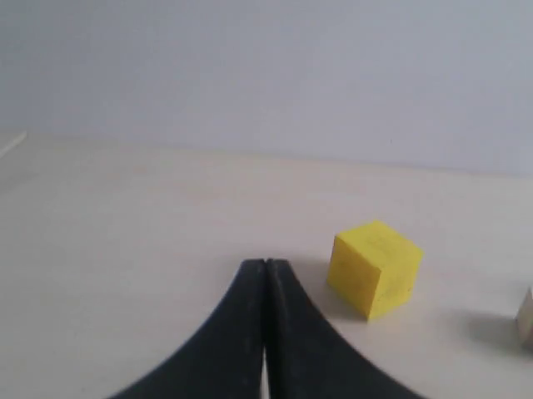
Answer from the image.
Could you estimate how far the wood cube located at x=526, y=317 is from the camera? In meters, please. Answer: 0.379 m
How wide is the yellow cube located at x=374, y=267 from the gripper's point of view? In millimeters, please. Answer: 94 mm
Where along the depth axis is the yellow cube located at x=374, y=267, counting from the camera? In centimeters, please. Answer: 36.7 cm
